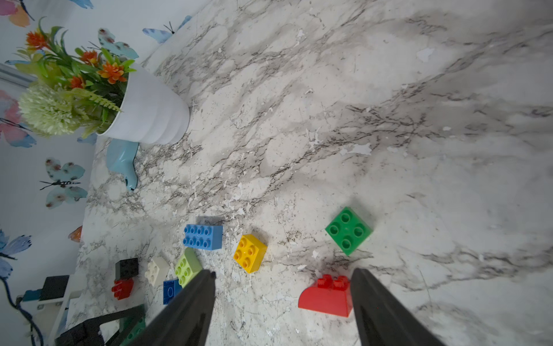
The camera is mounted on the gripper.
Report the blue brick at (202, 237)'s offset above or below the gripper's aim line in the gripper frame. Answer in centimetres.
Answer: down by 12.3 cm
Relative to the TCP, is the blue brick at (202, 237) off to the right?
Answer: no
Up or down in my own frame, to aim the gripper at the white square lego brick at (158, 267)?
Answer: down
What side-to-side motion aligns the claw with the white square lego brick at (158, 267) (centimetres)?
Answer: left by 21.2 cm
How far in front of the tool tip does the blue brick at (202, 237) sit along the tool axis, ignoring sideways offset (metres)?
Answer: around 0.155 m
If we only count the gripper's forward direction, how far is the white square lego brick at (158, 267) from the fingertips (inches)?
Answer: around 6.7 in
